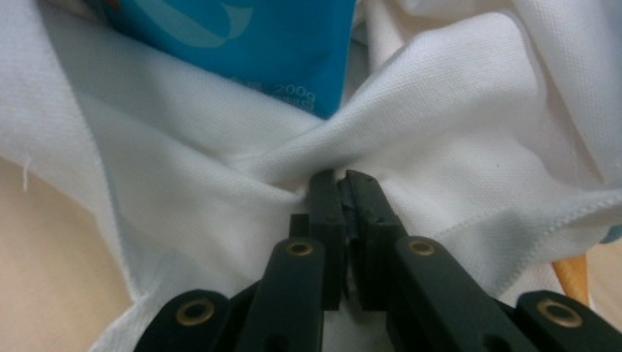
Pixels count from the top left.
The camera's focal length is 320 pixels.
Input: Say how far the surface at x=254, y=175 is from the surface at x=317, y=59. Give it in m.
Output: 0.052
Input: Along the viewing direction, how far away is the surface at x=254, y=175, in m?
Output: 0.108
Input: Between the surface at x=214, y=37 and the surface at x=178, y=213, which is at greater depth?
Output: surface at x=214, y=37
Input: The surface at x=440, y=46: less than 0.08 m from camera? True or false?
Output: false
Input: Let me know the depth of the surface at x=255, y=131. Give it in m.
Output: 0.117
Input: how far away is the surface at x=255, y=131 from the surface at x=440, y=46
Give it in m.
Output: 0.071
